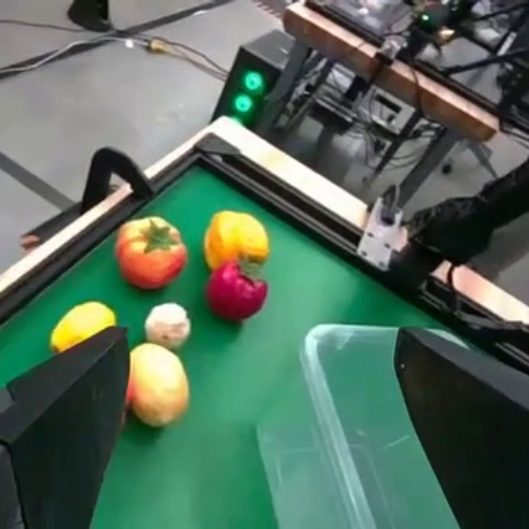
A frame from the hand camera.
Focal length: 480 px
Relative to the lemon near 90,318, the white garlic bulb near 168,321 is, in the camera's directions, 6.9 cm to the right, 0.6 cm down and 3.5 cm forward.
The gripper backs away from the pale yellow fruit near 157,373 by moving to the right.
